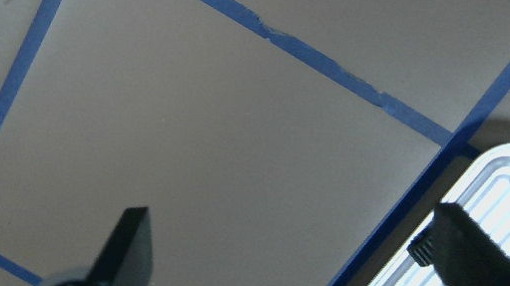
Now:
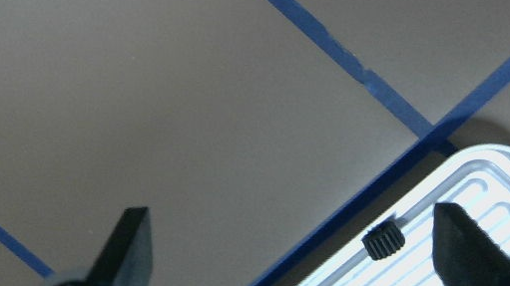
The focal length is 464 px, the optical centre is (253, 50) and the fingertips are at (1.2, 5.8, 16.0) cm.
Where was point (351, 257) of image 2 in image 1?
[399, 266]
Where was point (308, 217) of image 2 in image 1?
[354, 235]
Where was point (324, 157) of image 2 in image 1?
[358, 179]
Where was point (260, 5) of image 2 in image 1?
[272, 52]
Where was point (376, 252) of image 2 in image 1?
[422, 259]
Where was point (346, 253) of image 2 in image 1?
[395, 262]
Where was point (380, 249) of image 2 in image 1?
[425, 256]
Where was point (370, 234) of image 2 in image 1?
[414, 243]
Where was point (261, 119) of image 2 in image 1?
[293, 154]
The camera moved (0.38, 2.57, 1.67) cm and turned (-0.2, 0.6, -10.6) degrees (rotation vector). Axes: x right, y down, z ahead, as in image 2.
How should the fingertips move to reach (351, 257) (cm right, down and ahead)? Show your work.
Match in image 1: (399, 266)
Lens distortion: small
Corrected for the turn = (399, 266) rotated by (0.2, -0.6, 10.6) degrees = (352, 286)
Shift in y = 286 - 257 = 29 px
Pixels from centre = 286 - 50 = 236 px
Depth = (focal length * move down - pixels from centre * move ahead) / shift = (464 * 2.57 - 236 * 1.67) / 29 = (1192.48 - 394.12) / 29 = 798.36 / 29 = 27.5 cm
Right of the camera = (x - centre x) * depth / focal length = (351 - 253) * 27.5 / 464 = 5.8 cm
Down from the camera = (y - centre y) * depth / focal length = (257 - 50) * 27.5 / 464 = 12.3 cm
From the fingertips = (right, down, depth) - fingertips = (5.8, 12.3, 27.5) - (1.2, 5.8, 16.0) = (4.6, 6.5, 11.5) cm
If I closed now, would that point be between the fingertips? no
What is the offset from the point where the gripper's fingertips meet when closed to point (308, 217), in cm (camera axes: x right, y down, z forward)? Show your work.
Match in image 1: (354, 235)
Lens distortion: small
Corrected for the turn = (354, 235) rotated by (0.2, -0.6, 10.6) degrees = (313, 248)
Shift in y = 248 - 217 = 31 px
Pixels from centre = 248 - 50 = 198 px
Depth = (focal length * move down - pixels from centre * move ahead) / shift = (464 * 2.57 - 198 * 1.67) / 31 = (1192.48 - 330.66) / 31 = 861.82 / 31 = 27.8 cm
Right of the camera = (x - centre x) * depth / focal length = (308 - 253) * 27.8 / 464 = 3.3 cm
Down from the camera = (y - centre y) * depth / focal length = (217 - 50) * 27.8 / 464 = 10.0 cm
From the fingertips = (right, down, depth) - fingertips = (3.3, 10.0, 27.8) - (1.2, 5.8, 16.0) = (2.1, 4.2, 11.8) cm
If I closed now, would that point be between the fingertips? no
